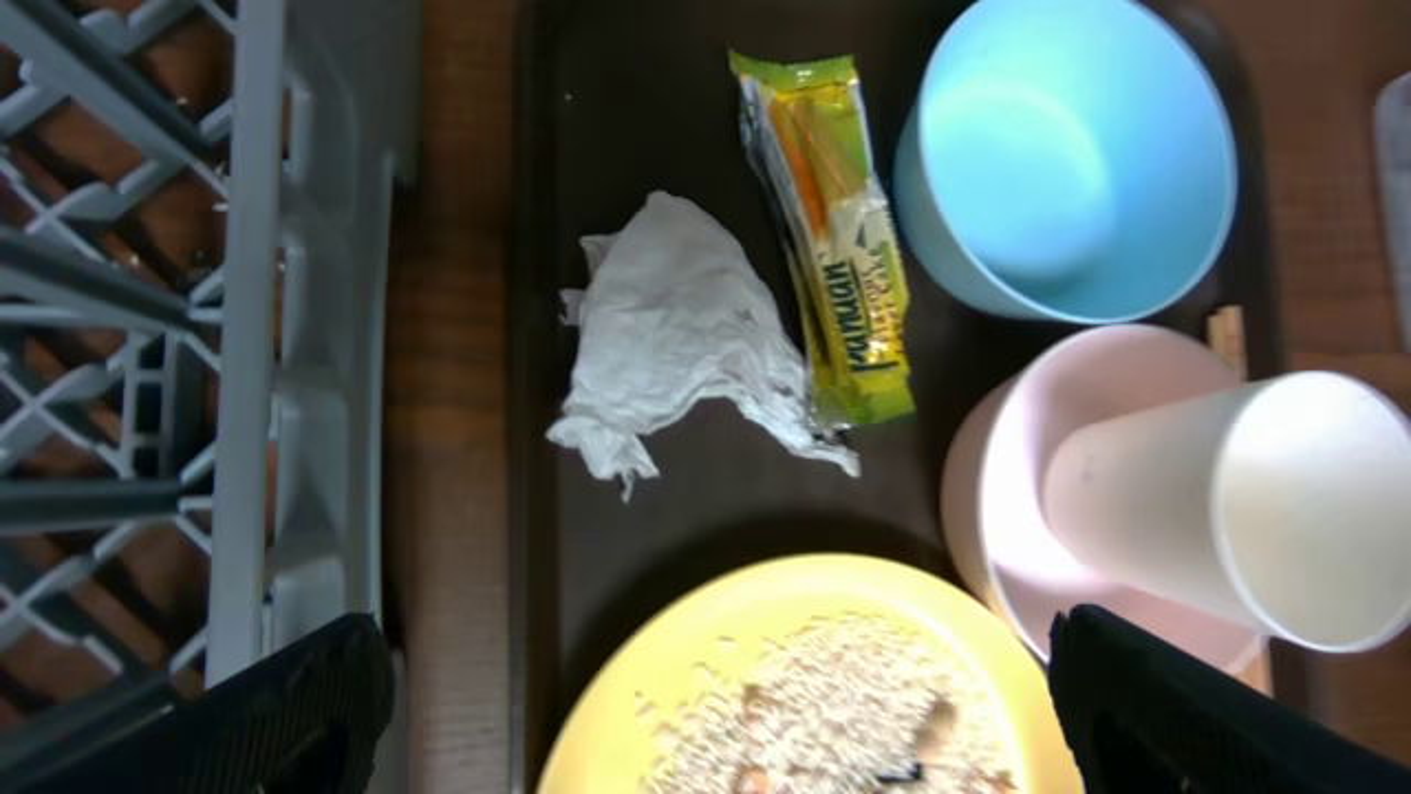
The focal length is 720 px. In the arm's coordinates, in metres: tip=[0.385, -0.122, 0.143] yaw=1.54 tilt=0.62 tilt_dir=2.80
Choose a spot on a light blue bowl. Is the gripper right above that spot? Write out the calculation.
Light blue bowl: pixel (1070, 184)
Going straight down, the gripper lands at: (613, 557)
Gap right in the image ≈ 0.178 m
Gap up in the image ≈ 0.145 m
Image right, in the arm's axes = (cos(yaw), sin(yaw)) = (cos(1.54), sin(1.54)) = (0.031, 1.000)
Image up, in the arm's axes = (-sin(yaw), cos(yaw)) = (-1.000, 0.031)
Move = gap right × image right + gap up × image up = 0.178 × (0.031, 1.000) + 0.145 × (-1.000, 0.031) = (-0.139, 0.182) m
Target = tip + move = (0.385, -0.122) + (-0.139, 0.182) = (0.246, 0.060) m
Distance to move = √((-0.139)² + 0.182²) = 0.229 m
Lined up (within 0.02 m)? 0.229 ≥ 0.02, so no
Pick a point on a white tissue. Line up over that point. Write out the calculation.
White tissue: pixel (684, 342)
Going straight down, the gripper lands at: (613, 557)
Gap right in the image ≈ 0.019 m
Gap up in the image ≈ 0.068 m
Image right, in the arm's axes = (cos(yaw), sin(yaw)) = (cos(1.54), sin(1.54)) = (0.031, 1.000)
Image up, in the arm's axes = (-sin(yaw), cos(yaw)) = (-1.000, 0.031)
Move = gap right × image right + gap up × image up = 0.019 × (0.031, 1.000) + 0.068 × (-1.000, 0.031) = (-0.067, 0.021) m
Target = tip + move = (0.385, -0.122) + (-0.067, 0.021) = (0.318, -0.101) m
Distance to move = √((-0.067)² + 0.021²) = 0.070 m
Already lined up (within 0.02 m)? 0.070 ≥ 0.02, so no
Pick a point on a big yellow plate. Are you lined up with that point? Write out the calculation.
Big yellow plate: pixel (757, 605)
Going straight down, the gripper lands at: (613, 557)
Gap right in the image ≈ 0.049 m
Gap up in the image ≈ -0.017 m
Image right, in the arm's axes = (cos(yaw), sin(yaw)) = (cos(1.54), sin(1.54)) = (0.031, 1.000)
Image up, in the arm's axes = (-sin(yaw), cos(yaw)) = (-1.000, 0.031)
Move = gap right × image right + gap up × image up = 0.049 × (0.031, 1.000) + (-0.017) × (-1.000, 0.031) = (0.019, 0.048) m
Target = tip + move = (0.385, -0.122) + (0.019, 0.048) = (0.404, -0.074) m
Distance to move = √(0.019² + 0.048²) = 0.052 m
Lined up (within 0.02 m)? 0.052 ≥ 0.02, so no
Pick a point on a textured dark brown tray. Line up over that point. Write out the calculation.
Textured dark brown tray: pixel (629, 102)
Going straight down, the gripper lands at: (613, 557)
Gap right in the image ≈ 0.001 m
Gap up in the image ≈ 0.159 m
Image right, in the arm's axes = (cos(yaw), sin(yaw)) = (cos(1.54), sin(1.54)) = (0.031, 1.000)
Image up, in the arm's axes = (-sin(yaw), cos(yaw)) = (-1.000, 0.031)
Move = gap right × image right + gap up × image up = 0.001 × (0.031, 1.000) + 0.159 × (-1.000, 0.031) = (-0.159, 0.006) m
Target = tip + move = (0.385, -0.122) + (-0.159, 0.006) = (0.226, -0.116) m
Distance to move = √((-0.159)² + 0.006²) = 0.159 m
Already lined up (within 0.02 m)? 0.159 ≥ 0.02, so no
